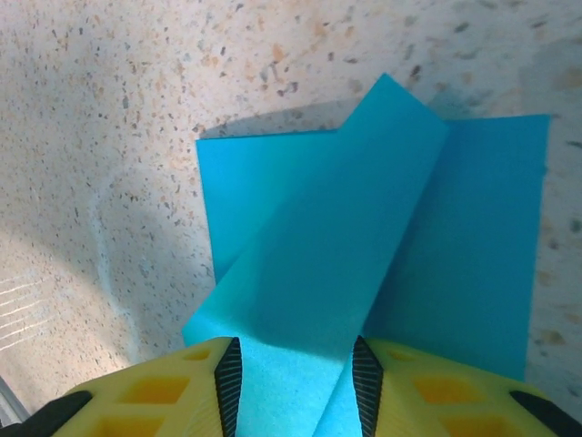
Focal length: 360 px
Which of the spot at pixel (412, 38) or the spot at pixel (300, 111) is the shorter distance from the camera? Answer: Going with the spot at pixel (412, 38).
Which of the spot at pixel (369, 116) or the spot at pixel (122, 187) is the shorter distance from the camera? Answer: Going with the spot at pixel (369, 116).
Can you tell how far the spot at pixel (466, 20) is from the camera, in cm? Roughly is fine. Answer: 6 centimeters, roughly.
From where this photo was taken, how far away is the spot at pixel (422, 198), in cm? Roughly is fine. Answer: I'd say 8 centimeters.
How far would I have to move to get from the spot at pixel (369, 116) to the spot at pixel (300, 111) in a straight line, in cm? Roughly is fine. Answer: Around 2 centimeters.
